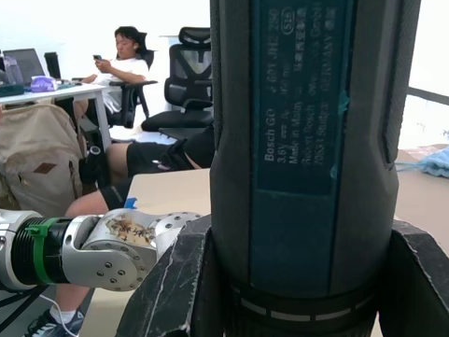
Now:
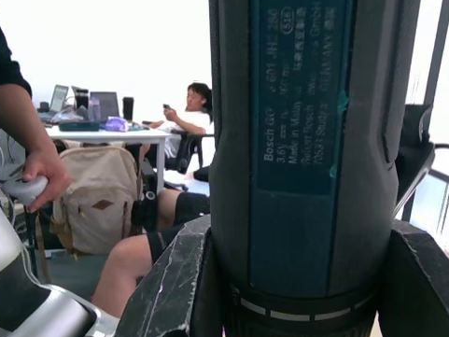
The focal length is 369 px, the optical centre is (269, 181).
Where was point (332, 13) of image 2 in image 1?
on the gripper
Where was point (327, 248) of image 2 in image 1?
on the gripper
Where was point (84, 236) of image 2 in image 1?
[33, 204]
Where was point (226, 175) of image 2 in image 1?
on the gripper
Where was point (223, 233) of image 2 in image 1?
on the gripper
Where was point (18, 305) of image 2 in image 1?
out of view
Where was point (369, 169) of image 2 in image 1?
on the gripper
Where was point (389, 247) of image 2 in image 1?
on the gripper
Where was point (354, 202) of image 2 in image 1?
on the gripper
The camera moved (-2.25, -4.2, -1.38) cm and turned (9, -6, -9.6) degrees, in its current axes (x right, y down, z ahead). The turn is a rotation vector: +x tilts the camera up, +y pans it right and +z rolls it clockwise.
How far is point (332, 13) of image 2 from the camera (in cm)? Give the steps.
Match in image 1: it moves with the camera, so can't triangulate
Depth by eye ≈ 5.6 cm
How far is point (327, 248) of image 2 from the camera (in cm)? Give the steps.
Match in image 1: it moves with the camera, so can't triangulate
Depth by eye ≈ 6.6 cm
